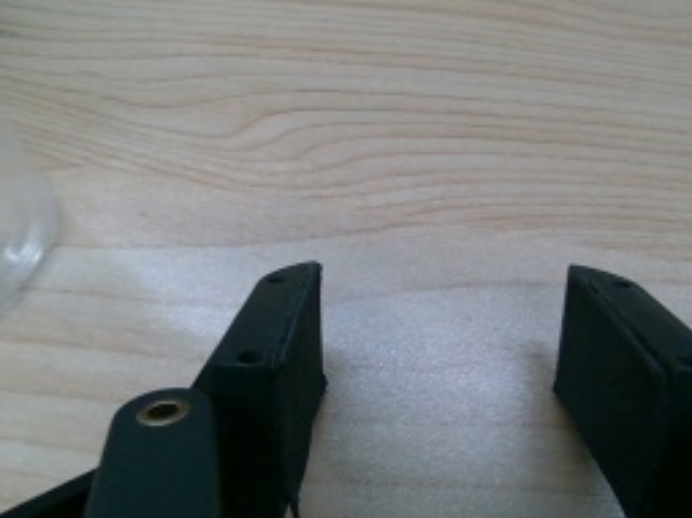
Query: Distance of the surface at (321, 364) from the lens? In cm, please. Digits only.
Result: 10.9
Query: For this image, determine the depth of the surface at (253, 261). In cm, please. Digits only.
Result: 12.5
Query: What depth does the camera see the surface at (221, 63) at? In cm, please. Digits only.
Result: 16.0
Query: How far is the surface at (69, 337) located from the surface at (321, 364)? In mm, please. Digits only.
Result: 50
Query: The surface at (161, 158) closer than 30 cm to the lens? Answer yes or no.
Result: Yes.
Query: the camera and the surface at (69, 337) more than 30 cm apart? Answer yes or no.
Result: No.
